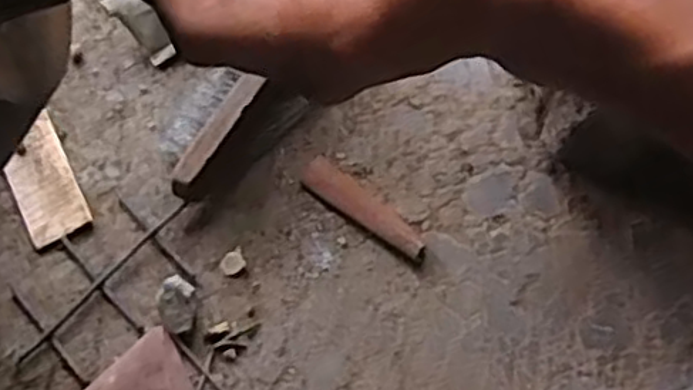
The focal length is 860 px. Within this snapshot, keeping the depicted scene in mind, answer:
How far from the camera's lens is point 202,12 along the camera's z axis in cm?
25.0

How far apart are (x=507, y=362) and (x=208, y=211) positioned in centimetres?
23.0

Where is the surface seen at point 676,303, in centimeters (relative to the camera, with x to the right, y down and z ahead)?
(21.4, 7.0, 55.0)

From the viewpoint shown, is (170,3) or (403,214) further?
(403,214)

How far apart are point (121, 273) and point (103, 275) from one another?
0.045ft

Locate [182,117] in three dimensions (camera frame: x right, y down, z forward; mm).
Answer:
(-117, -56, 614)

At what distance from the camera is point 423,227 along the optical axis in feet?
1.934

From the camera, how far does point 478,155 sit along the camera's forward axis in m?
0.606

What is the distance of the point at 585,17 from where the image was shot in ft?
0.925

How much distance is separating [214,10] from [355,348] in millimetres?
352

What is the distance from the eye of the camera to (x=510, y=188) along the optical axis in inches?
23.38

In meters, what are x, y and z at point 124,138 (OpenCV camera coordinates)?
(-0.165, -0.042, 0.641)

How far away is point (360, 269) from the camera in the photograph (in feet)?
1.910

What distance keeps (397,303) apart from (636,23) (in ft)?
1.065

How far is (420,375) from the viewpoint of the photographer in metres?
0.552

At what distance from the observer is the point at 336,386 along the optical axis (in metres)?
0.553

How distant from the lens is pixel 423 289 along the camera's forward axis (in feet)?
1.879

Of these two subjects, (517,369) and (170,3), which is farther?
(517,369)

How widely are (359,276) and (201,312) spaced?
4.30 inches

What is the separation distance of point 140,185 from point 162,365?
0.139 m
